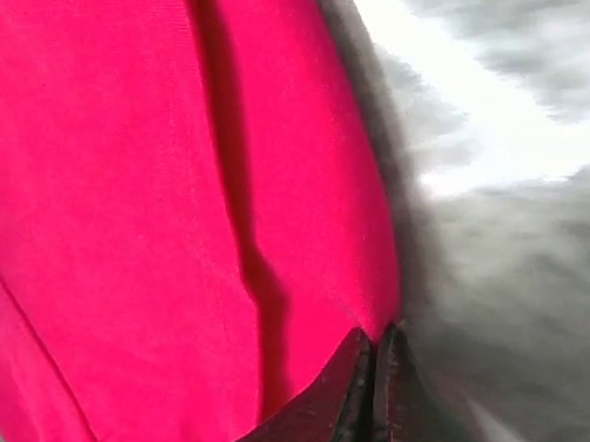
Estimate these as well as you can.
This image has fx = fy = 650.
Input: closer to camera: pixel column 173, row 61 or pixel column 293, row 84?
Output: pixel column 293, row 84
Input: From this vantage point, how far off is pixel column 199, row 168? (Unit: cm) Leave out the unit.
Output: 16.4
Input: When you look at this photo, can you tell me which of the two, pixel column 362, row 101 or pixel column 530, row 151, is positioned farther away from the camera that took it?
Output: pixel column 362, row 101
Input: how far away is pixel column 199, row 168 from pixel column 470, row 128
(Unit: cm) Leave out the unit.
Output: 7.0
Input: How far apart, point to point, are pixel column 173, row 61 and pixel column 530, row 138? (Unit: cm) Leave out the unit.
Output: 8.5
